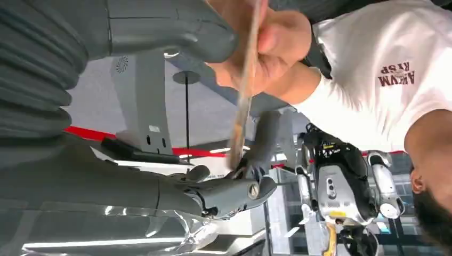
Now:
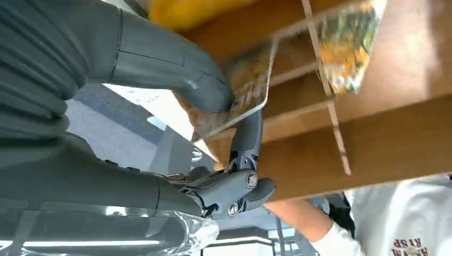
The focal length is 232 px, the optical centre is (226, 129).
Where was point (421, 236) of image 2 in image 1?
[411, 60]
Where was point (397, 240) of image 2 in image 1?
[385, 67]
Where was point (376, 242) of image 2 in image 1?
[361, 76]
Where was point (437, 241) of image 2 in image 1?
[425, 61]
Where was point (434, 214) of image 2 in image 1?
[428, 34]
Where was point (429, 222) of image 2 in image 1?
[421, 44]
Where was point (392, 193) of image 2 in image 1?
[385, 23]
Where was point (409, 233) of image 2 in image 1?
[397, 59]
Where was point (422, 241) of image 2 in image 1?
[411, 65]
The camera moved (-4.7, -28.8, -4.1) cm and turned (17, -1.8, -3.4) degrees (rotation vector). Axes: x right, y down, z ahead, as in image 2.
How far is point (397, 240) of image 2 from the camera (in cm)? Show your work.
Same point in image 1: (385, 67)
Lens distortion: small
Without the rotation = (385, 67) rotated by (-17, 1.8, 3.4) degrees = (393, 146)
Disparity in y = 146 - 240 = -94 px
Pixels from centre = 146 - 129 = 17 px
Depth = (focal length · move down - pixels from centre · move ahead) / disparity = (232 · (-28.8) - 17 · (-4.1)) / (-94) = (-6681.6 - (-69.7)) / (-94) = -6611.9 / (-94) = 70.3 cm
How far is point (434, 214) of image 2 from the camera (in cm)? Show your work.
Same point in image 1: (428, 34)
Lens distortion: small
Without the rotation = (428, 34) rotated by (-17, 1.8, 3.4) degrees = (430, 118)
Disparity in y = 118 - 214 = -96 px
Pixels from centre = 118 - 129 = -11 px
Depth = (focal length · move down - pixels from centre · move ahead) / disparity = (232 · (-28.8) - (-11) · (-4.1)) / (-96) = (-6681.6 - 45.1) / (-96) = -6726.7 / (-96) = 70.1 cm
